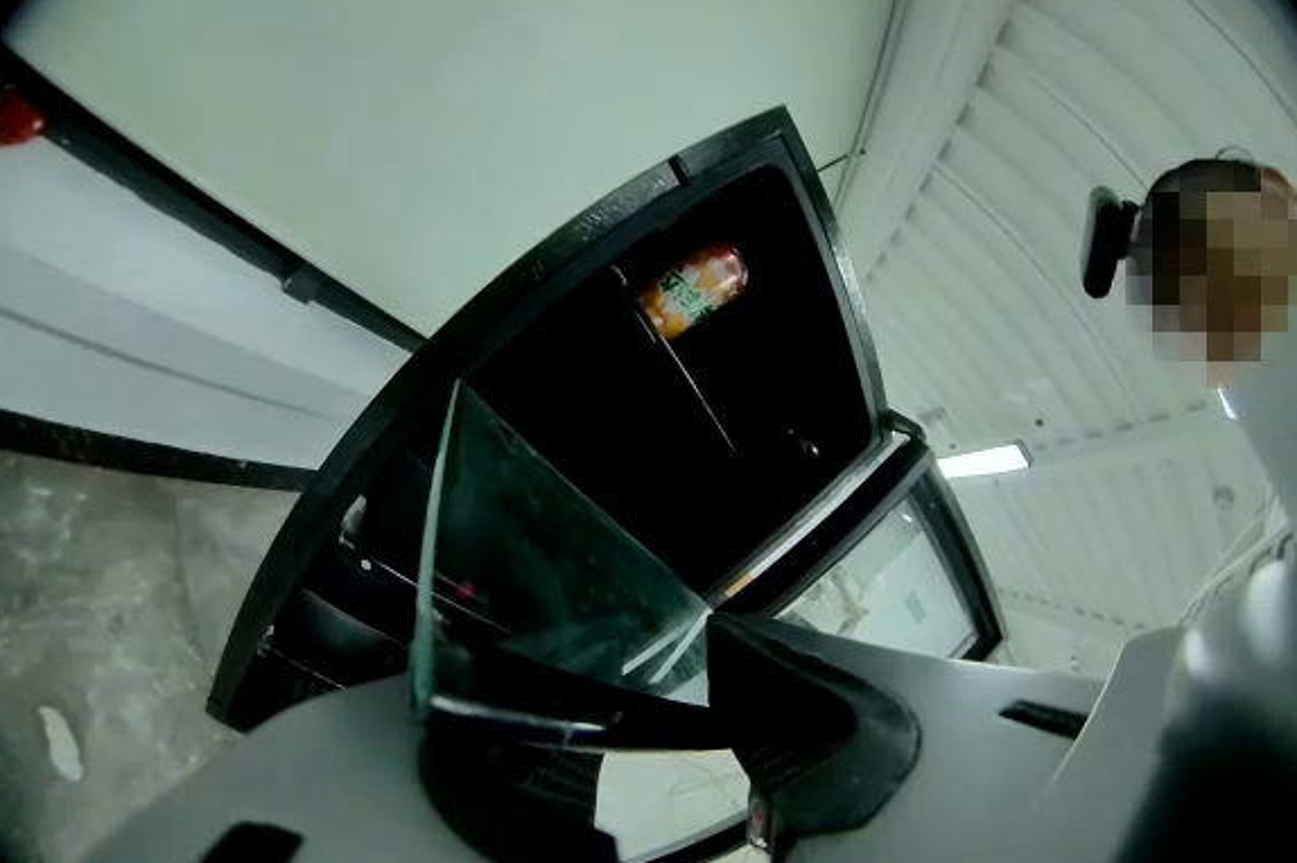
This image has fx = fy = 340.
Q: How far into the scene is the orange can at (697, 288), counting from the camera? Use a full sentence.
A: The camera is separated from the orange can at (697, 288) by 0.281 m.
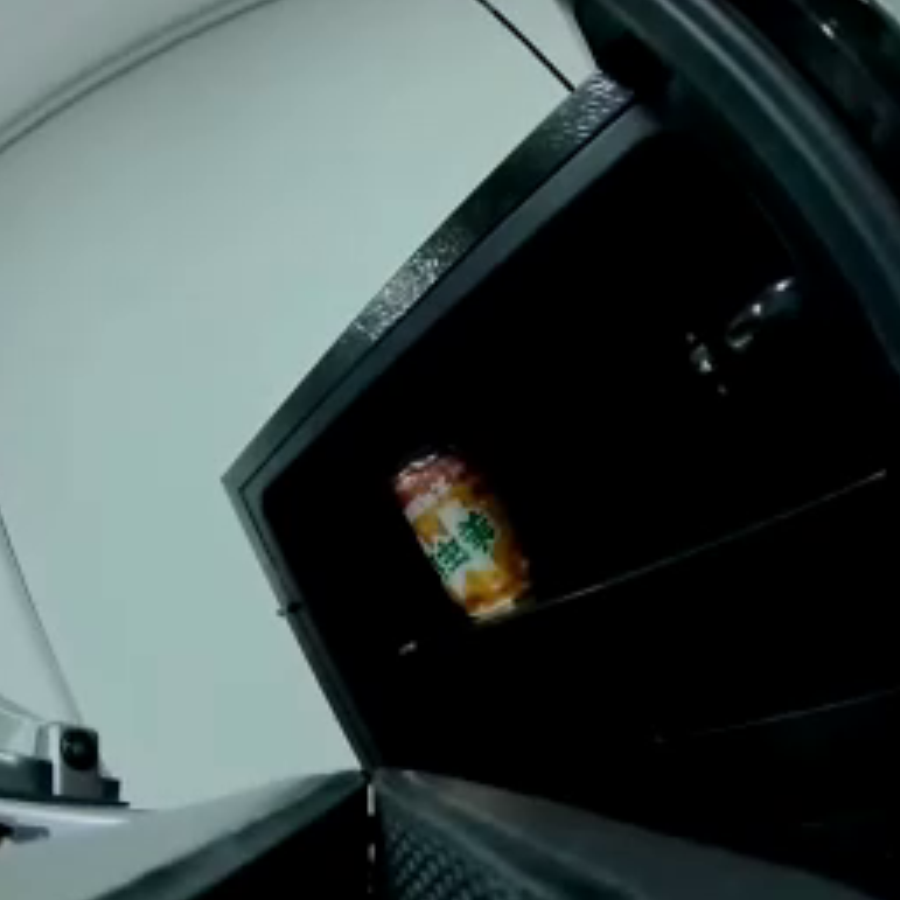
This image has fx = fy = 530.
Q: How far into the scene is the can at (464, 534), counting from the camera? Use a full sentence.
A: The camera is separated from the can at (464, 534) by 0.322 m.
